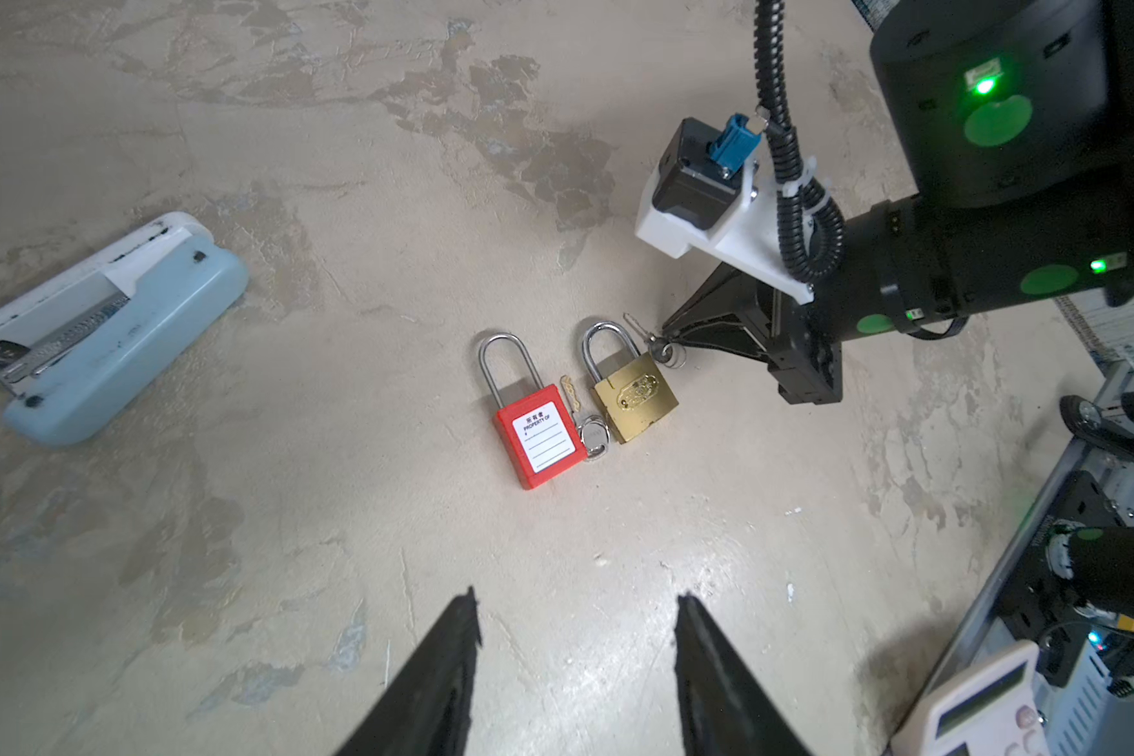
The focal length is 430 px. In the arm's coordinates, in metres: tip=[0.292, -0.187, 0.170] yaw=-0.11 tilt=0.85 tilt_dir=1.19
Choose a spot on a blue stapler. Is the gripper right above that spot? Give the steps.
Blue stapler: pixel (115, 328)
Going straight down, the gripper lands at: (486, 577)
Error right in the picture ≈ -0.170 m
Error up in the picture ≈ 0.099 m
Picture right, in the arm's axes = (cos(yaw), sin(yaw)) = (cos(-0.11), sin(-0.11)) = (0.994, -0.110)
Picture up, in the arm's axes = (-sin(yaw), cos(yaw)) = (0.110, 0.994)
Move = error right · picture right + error up · picture up = -0.170 · (0.994, -0.110) + 0.099 · (0.110, 0.994) = (-0.158, 0.117) m
Goal = tip + move = (0.292, -0.187) + (-0.158, 0.117) = (0.134, -0.070) m
Distance to move = √((-0.158)² + 0.117²) = 0.197 m
Lined up (within 0.02 m)? 0.197 ≥ 0.02, so no
